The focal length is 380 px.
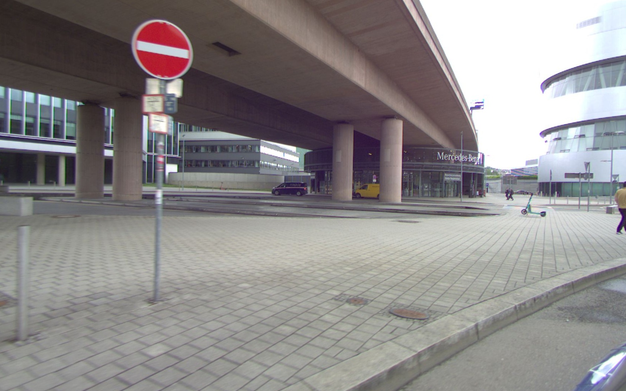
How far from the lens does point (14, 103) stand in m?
46.3

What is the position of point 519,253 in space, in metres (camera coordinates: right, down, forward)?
(4.10, 1.11, 7.65)

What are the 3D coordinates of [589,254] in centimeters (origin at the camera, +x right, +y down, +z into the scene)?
(560, 115, 786)

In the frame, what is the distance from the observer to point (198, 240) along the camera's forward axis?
7.37 m

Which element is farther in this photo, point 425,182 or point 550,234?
point 425,182

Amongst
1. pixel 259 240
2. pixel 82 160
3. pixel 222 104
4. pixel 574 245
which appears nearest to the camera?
pixel 259 240

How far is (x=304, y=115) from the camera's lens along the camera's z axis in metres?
48.1

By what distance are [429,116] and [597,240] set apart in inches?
1484

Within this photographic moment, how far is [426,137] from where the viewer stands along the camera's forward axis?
50.2 meters

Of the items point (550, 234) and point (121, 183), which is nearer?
point (550, 234)

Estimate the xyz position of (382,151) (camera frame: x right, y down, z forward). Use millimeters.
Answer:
(6329, -3865, 34379)

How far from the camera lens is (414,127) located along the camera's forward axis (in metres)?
42.2

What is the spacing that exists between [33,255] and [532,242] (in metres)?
10.2

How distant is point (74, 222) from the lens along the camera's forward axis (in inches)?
367

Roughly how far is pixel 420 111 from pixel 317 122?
16133 mm

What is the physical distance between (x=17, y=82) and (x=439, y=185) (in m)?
54.0

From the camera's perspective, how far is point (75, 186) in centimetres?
2883

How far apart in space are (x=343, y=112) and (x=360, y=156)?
2390 cm

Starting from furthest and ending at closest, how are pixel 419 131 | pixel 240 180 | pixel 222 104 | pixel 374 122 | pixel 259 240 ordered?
1. pixel 240 180
2. pixel 419 131
3. pixel 374 122
4. pixel 222 104
5. pixel 259 240

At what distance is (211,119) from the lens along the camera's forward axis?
125 feet

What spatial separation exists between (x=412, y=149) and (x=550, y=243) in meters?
57.3

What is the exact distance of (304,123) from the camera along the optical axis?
49.1 meters

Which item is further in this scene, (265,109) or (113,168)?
(265,109)
